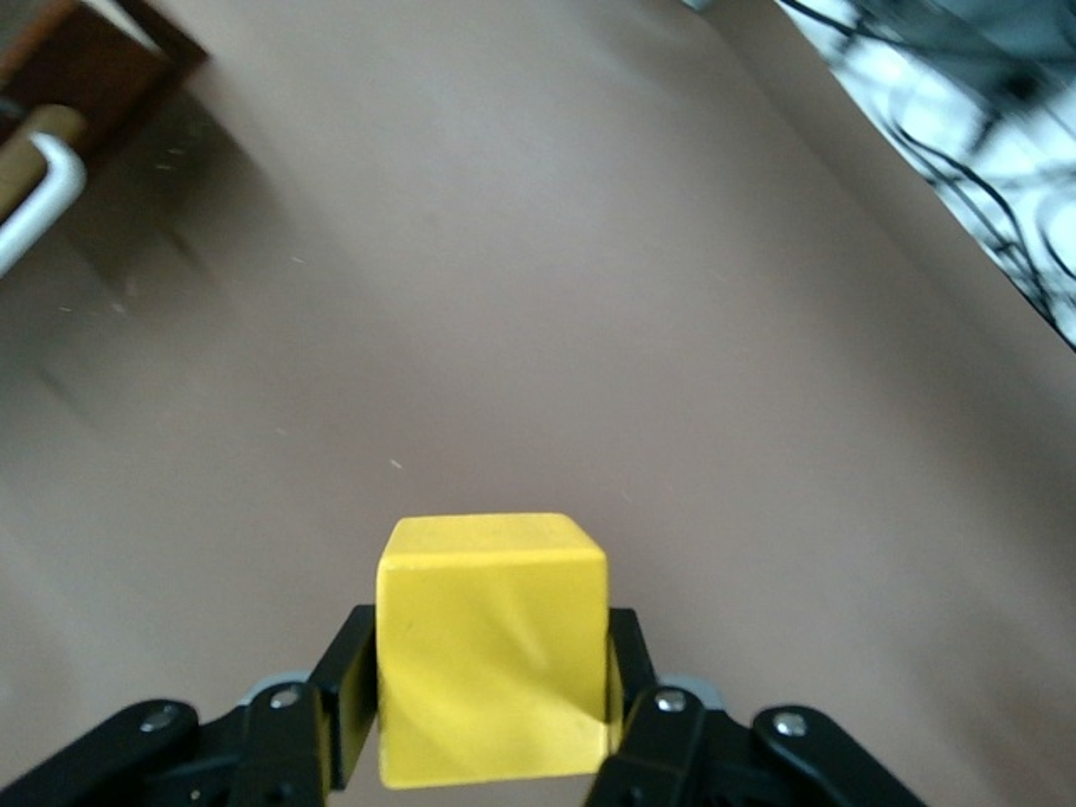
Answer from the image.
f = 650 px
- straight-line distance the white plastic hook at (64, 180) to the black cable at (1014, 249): 25.9 inches.
